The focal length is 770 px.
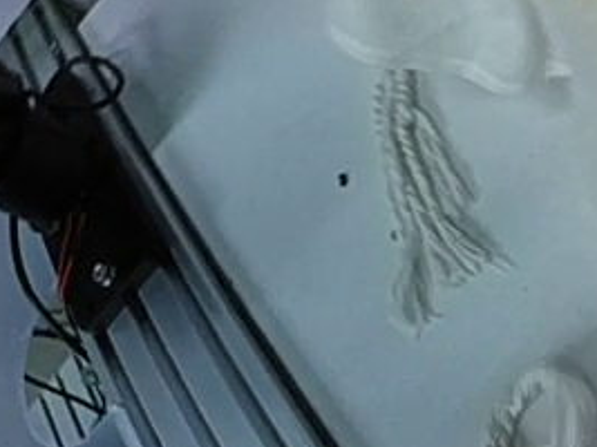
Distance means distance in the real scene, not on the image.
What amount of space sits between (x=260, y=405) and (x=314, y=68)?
0.18 meters

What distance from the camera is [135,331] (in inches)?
15.73

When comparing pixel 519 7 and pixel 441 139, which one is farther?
pixel 441 139

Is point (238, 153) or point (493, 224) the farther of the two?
point (238, 153)

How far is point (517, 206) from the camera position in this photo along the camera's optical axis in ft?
1.00

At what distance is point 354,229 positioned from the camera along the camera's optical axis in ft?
1.15

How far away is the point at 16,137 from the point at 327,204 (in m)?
0.17

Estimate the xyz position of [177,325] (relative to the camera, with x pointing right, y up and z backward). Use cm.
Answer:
(-6.1, -5.0, -38.3)

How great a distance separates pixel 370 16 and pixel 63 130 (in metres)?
0.23

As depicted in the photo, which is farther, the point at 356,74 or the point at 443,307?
the point at 356,74

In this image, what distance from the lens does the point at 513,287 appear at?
29.4cm

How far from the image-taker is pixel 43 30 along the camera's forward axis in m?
0.55

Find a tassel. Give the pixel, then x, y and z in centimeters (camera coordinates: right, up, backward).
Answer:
[434,206], at (5.8, 0.7, -32.4)

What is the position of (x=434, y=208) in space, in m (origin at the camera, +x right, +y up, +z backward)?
(0.058, 0.006, -0.324)

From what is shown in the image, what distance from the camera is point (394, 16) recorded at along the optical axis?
0.855ft

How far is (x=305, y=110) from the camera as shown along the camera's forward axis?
39.3 centimetres

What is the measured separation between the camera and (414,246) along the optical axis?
325 mm

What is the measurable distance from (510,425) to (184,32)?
32.5 centimetres
